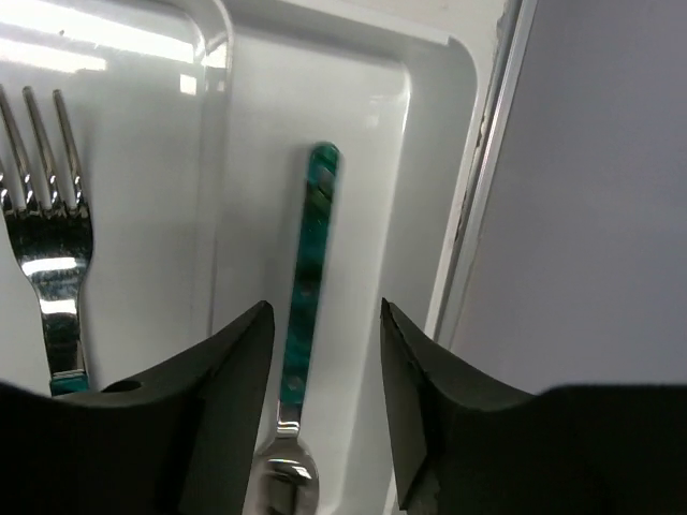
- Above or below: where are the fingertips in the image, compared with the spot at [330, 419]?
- above
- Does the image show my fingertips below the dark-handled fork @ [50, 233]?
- yes
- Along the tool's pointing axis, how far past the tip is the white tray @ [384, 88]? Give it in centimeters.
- about 9 centimeters
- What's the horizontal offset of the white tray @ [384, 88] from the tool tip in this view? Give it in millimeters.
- right by 23 millimeters
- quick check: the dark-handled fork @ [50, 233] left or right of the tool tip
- left
